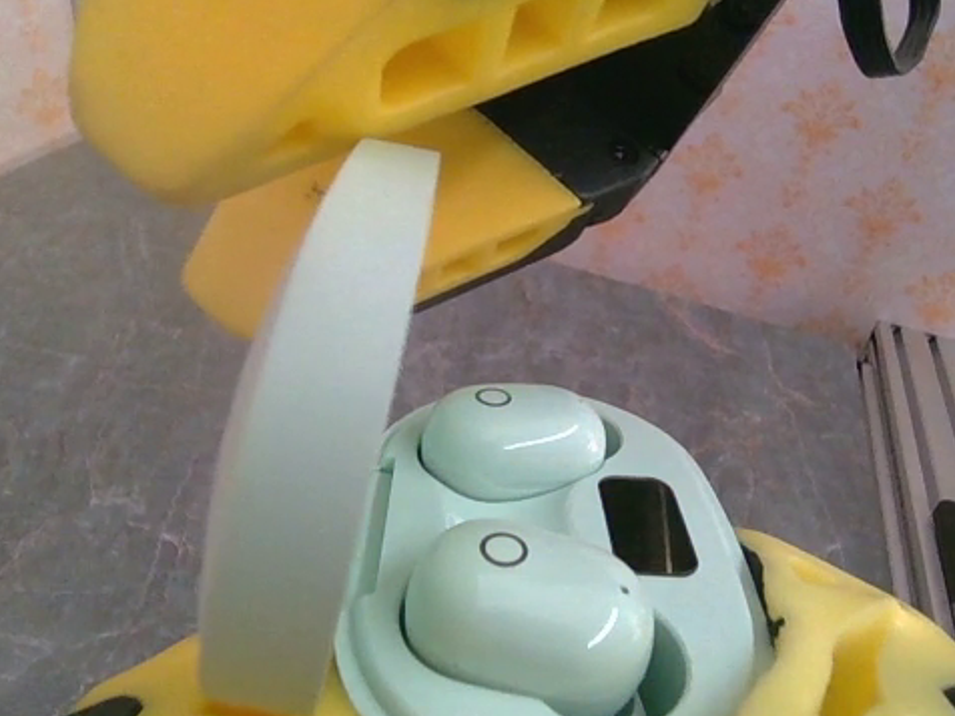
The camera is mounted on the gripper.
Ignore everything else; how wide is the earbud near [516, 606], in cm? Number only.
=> 1.3
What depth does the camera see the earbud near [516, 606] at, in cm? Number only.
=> 6.1
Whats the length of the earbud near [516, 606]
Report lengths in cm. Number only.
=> 2.0
